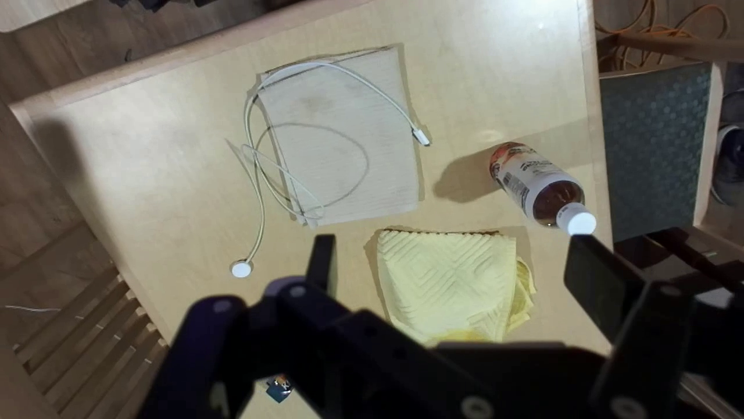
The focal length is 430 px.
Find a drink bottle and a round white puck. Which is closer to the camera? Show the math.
Drink bottle: at (532, 180), depth ≈ 48.8 cm
Round white puck: at (241, 268), depth ≈ 65.7 cm
Depths: 48.8 < 65.7
Answer: drink bottle
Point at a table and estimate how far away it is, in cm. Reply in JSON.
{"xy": [175, 175], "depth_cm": 60.1}
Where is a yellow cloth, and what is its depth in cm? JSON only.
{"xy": [447, 279], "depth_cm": 63.5}
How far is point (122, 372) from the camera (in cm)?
97.8
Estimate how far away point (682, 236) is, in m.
1.314
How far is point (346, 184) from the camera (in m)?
0.602
